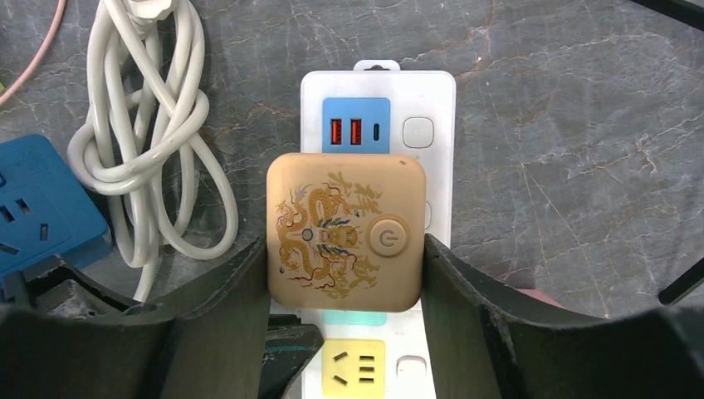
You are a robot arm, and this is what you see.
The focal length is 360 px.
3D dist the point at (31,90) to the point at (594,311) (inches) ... 14.5
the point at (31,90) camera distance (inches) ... 8.5
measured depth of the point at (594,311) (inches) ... 8.5
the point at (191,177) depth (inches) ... 8.0
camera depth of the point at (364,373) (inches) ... 7.6
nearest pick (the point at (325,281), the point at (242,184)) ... point at (325,281)
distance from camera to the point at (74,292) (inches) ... 4.6
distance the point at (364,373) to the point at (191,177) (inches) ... 5.7
